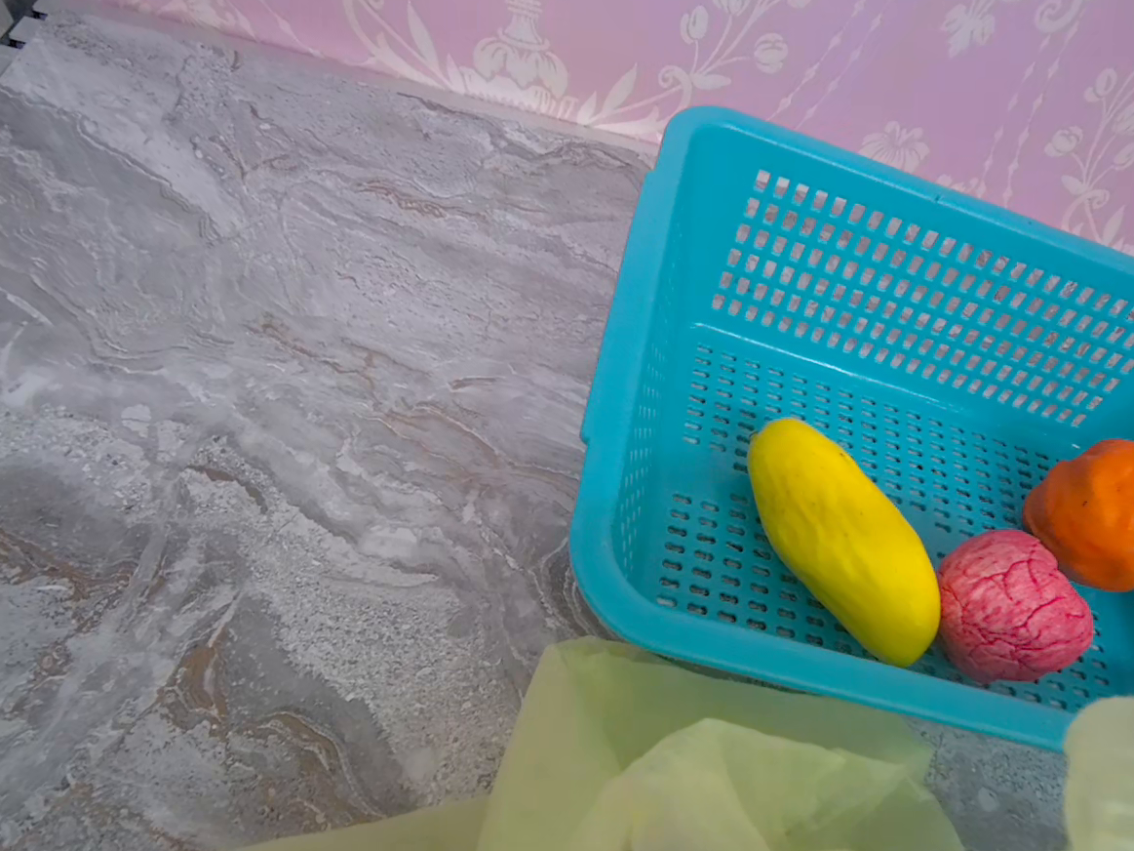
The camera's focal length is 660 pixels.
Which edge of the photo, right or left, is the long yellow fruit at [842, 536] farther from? left
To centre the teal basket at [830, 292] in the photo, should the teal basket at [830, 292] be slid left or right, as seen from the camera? left
